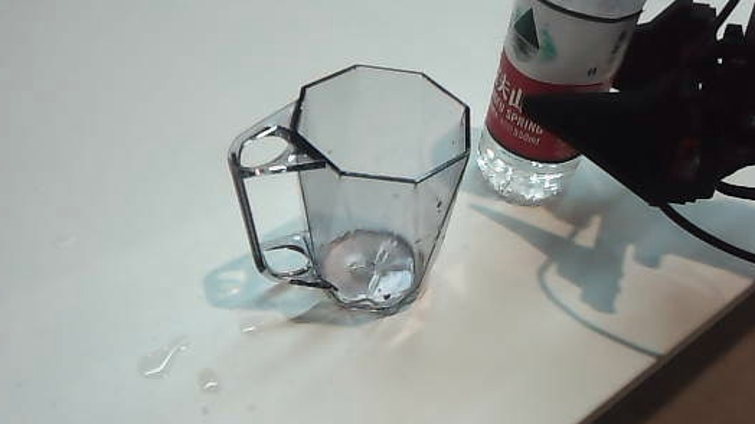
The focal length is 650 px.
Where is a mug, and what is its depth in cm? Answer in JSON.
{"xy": [366, 179], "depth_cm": 26.2}
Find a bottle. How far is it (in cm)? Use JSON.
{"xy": [559, 56], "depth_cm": 32.6}
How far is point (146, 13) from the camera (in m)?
0.492
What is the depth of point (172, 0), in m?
0.507
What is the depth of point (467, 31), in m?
0.527
